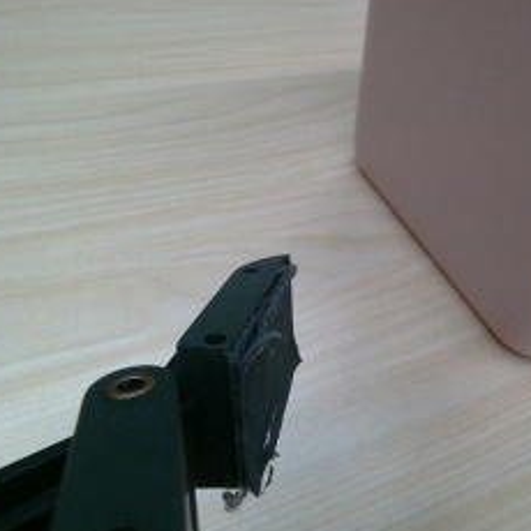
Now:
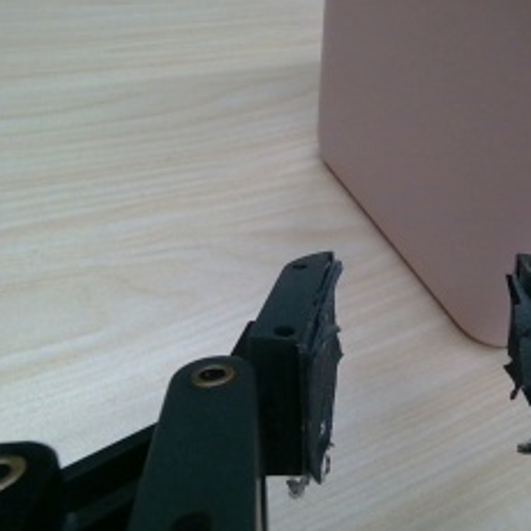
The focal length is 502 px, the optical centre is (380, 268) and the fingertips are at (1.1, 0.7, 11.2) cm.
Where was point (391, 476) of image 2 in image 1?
[429, 488]
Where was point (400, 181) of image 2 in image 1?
[439, 189]
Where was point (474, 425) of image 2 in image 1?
[512, 439]
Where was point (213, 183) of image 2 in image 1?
[251, 188]
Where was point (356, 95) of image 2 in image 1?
[398, 104]
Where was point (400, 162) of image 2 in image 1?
[440, 171]
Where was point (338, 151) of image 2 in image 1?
[374, 158]
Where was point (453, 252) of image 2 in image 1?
[493, 262]
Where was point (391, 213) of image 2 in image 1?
[428, 221]
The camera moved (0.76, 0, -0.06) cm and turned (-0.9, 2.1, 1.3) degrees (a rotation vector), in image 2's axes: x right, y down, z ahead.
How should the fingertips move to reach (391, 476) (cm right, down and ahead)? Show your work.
Same point in image 1: (429, 488)
Lens distortion: small
With the camera's turn undone = (429, 488) rotated by (0.9, -2.1, -1.3) degrees = (415, 477)
Disparity in x = 415 - 391 = 24 px
Pixels from centre = 415 - 380 = 35 px
Depth = (focal length × move right - pixels from centre × move ahead) / disparity = (502 × 0.76 - 35 × (-0.06)) / 24 = (381.52 - (-2.1)) / 24 = 383.62 / 24 = 16.0 cm
Right of the camera = (x - centre x) × depth / focal length = (391 - 380) × 16.0 / 502 = 0.4 cm
Down from the camera = (y - centre y) × depth / focal length = (476 - 268) × 16.0 / 502 = 6.6 cm
From the fingertips = (right, down, depth) - fingertips = (0.4, 6.6, 16.0) - (1.1, 0.7, 11.2) = (-0.7, 5.9, 4.8) cm
Between the fingers? no
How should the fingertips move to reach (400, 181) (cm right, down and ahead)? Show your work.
Same point in image 1: (439, 189)
Lens distortion: small
With the camera's turn undone = (439, 189) rotated by (0.9, -2.1, -1.3) degrees = (419, 180)
Disparity in x = 419 - 400 = 19 px
Pixels from centre = 419 - 380 = 39 px
Depth = (focal length × move right - pixels from centre × move ahead) / disparity = (502 × 0.76 - 39 × (-0.06)) / 19 = (381.52 - (-2.34)) / 19 = 383.86 / 19 = 20.2 cm
Right of the camera = (x - centre x) × depth / focal length = (400 - 380) × 20.2 / 502 = 0.8 cm
Down from the camera = (y - centre y) × depth / focal length = (181 - 268) × 20.2 / 502 = -3.5 cm
From the fingertips = (right, down, depth) - fingertips = (0.8, -3.5, 20.2) - (1.1, 0.7, 11.2) = (-0.3, -4.2, 9.0) cm
Between the fingers? no
